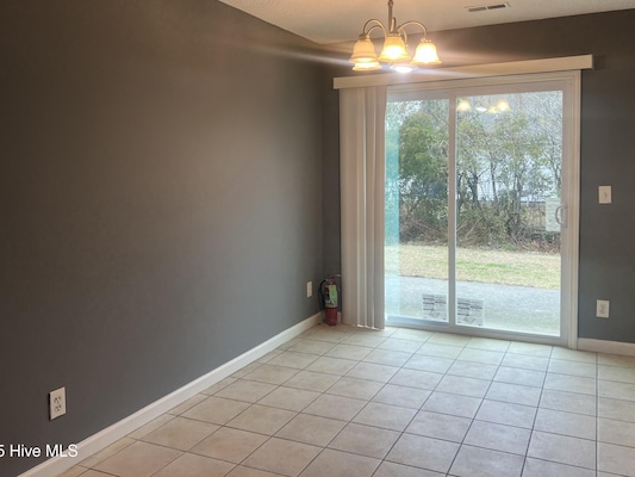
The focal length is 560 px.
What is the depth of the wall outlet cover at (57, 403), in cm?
243.9
